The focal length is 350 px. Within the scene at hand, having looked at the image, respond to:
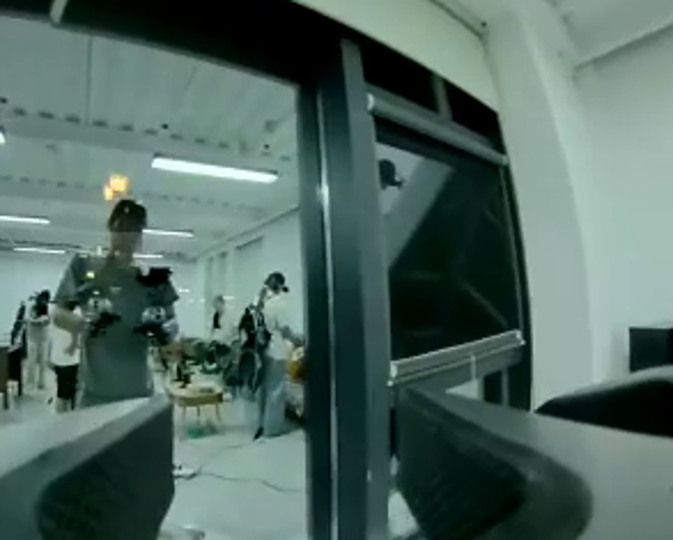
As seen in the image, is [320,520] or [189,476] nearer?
[320,520]

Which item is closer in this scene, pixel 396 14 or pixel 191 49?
pixel 191 49

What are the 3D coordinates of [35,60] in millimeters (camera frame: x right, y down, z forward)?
(-1935, -1349, 1482)

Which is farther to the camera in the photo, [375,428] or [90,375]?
[90,375]

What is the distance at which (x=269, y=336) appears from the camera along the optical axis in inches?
136.95

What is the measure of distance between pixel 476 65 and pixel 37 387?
584.3 centimetres

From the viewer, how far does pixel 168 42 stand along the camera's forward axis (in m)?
0.81

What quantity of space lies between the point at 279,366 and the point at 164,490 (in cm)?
355.1

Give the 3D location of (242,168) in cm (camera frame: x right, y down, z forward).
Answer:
(-82.9, -90.0, 290.6)

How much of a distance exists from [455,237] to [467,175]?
289mm

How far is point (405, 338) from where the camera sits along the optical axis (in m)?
0.97

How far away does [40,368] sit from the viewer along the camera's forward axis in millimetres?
3652

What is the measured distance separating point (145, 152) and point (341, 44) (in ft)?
8.63

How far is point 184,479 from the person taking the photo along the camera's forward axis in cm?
223.7

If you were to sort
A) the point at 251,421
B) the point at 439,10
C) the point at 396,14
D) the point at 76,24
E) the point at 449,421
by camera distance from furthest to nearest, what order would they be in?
the point at 251,421 > the point at 439,10 > the point at 396,14 > the point at 76,24 > the point at 449,421

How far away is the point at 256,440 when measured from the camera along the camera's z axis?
318.5 centimetres

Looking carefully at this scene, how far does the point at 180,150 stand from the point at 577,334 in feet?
10.65

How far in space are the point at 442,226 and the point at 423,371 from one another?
0.47m

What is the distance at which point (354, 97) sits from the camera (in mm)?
874

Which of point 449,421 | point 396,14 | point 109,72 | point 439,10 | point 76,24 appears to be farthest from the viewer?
point 109,72

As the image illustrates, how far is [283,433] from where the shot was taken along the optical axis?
11.196ft

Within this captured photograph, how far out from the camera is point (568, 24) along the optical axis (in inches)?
67.95

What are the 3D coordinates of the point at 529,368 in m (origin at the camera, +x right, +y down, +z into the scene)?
(0.799, 0.414, 1.373)
